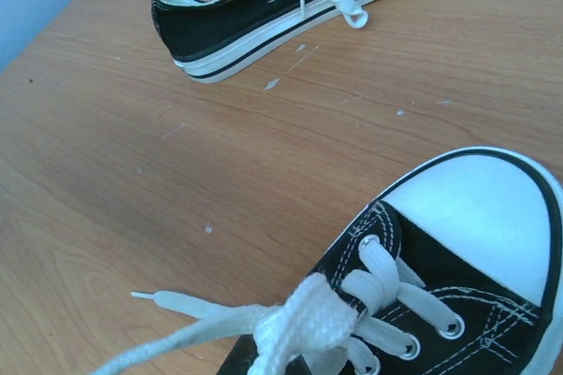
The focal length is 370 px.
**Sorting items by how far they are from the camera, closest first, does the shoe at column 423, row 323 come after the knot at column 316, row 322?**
yes

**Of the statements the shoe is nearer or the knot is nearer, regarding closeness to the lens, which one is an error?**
the shoe is nearer

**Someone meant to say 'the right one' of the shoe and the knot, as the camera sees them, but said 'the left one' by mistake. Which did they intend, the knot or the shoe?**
the shoe

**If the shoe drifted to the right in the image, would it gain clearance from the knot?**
yes

